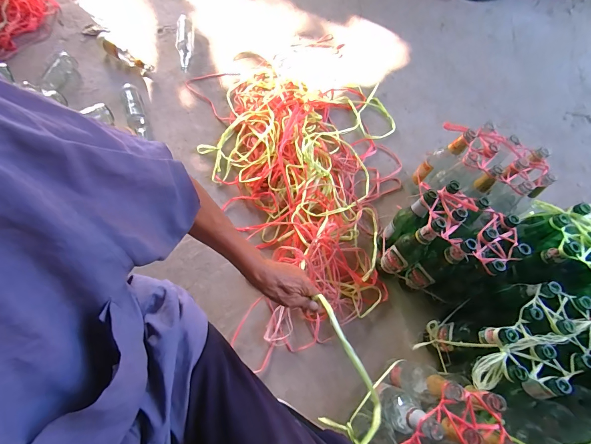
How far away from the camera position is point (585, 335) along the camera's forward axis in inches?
22.56

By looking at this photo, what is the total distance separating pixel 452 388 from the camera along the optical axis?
50.1 centimetres

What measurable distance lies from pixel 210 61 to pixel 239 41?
137 millimetres

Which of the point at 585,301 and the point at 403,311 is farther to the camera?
the point at 403,311

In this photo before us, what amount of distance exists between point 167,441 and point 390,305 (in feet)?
1.97

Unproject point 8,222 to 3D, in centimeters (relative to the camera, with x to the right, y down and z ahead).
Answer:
(-15.9, 0.0, 16.9)

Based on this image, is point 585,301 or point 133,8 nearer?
point 585,301

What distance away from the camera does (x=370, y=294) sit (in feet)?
2.60

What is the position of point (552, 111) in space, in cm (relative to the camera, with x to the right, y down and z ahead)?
(91.3, -39.2, 108.8)

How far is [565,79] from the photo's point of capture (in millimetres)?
1145

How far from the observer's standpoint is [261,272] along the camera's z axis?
1.561ft

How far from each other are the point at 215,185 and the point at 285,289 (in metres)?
0.56

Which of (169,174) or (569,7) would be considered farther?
(569,7)

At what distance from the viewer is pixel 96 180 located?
0.826ft

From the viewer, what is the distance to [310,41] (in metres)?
1.18

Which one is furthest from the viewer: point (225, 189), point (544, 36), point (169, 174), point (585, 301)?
point (544, 36)

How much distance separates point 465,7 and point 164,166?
1.55m

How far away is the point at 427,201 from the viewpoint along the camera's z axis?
2.167 feet

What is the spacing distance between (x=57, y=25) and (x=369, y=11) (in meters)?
1.24

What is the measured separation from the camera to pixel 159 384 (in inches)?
13.87

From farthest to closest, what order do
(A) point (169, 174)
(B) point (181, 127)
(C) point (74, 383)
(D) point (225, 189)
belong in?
1. (B) point (181, 127)
2. (D) point (225, 189)
3. (A) point (169, 174)
4. (C) point (74, 383)

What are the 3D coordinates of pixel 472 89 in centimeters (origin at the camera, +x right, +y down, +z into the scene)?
(63.6, -47.6, 110.1)

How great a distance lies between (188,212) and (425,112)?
95.5 cm
